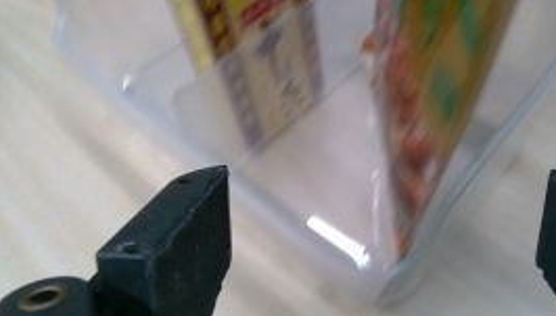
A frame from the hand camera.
The point at (554, 262) or the point at (506, 222): which one is farther away from the camera?
Answer: the point at (506, 222)
Estimate how far from the lens the point at (161, 151) is. Report lengths in centimetres. Round it.
Answer: 26 centimetres
Is the point at (178, 212) less than 4.9 centimetres from the camera? Reply YES or NO.
Answer: NO
